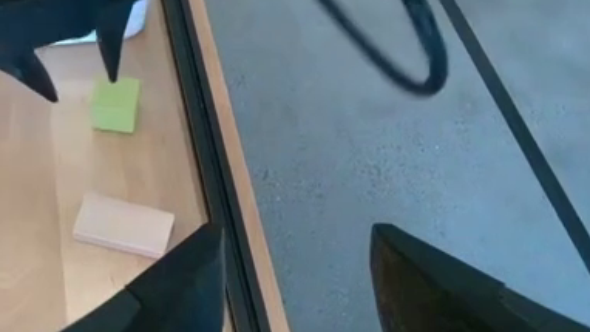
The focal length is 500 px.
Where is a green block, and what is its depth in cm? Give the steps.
Pixel: (113, 94)
Edge pixels: (91, 101), (137, 106)
Span in pixels = √((137 − 91)² + (106 − 101)²) = 46 px
Actual span ≈ 3.4 cm
Distance = focal length × actual span / span in pixels = 500 × 3.4 / 46 = 37.0 cm
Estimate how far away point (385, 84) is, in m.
1.53
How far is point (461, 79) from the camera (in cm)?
160.9
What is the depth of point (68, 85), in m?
0.39
